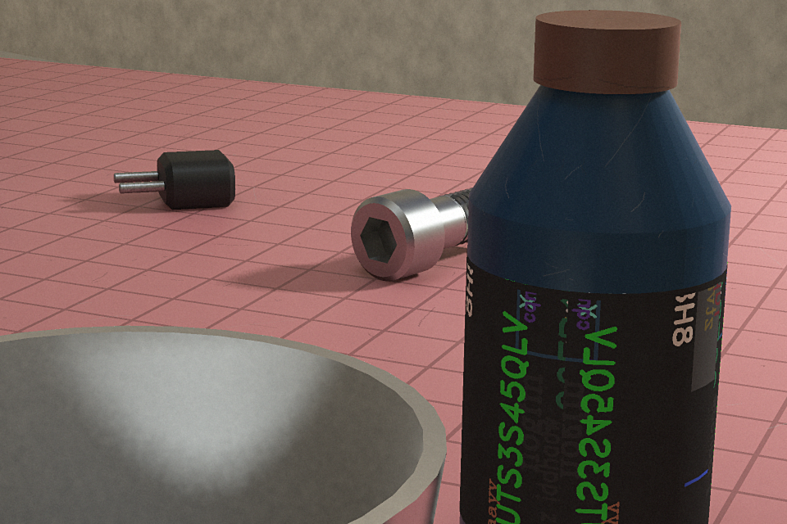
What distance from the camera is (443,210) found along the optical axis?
0.607 meters

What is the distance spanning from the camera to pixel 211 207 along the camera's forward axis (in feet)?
2.279

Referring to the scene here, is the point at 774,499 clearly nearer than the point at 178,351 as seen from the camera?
No

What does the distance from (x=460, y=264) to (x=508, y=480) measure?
27.4 centimetres

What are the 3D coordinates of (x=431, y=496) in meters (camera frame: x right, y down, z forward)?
(0.005, 0.029, 0.204)

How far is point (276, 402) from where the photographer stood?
251mm

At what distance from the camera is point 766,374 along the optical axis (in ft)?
1.666

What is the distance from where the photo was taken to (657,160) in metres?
0.333

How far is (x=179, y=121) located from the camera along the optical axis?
2.867 feet

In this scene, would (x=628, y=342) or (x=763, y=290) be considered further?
(x=763, y=290)

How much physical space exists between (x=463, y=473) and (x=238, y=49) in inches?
156.58

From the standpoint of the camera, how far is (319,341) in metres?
0.531

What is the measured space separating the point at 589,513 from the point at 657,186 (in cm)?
7.0

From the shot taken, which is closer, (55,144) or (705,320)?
(705,320)

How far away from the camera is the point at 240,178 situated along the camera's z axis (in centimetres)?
75.1

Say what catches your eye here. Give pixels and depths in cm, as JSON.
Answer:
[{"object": "bottle", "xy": [594, 291], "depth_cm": 33.1}, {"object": "bolt", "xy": [407, 231], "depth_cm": 58.3}]

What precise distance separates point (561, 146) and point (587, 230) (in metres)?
0.019

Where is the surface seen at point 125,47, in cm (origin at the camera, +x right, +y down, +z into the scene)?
(-74.3, -59.4, 458.1)
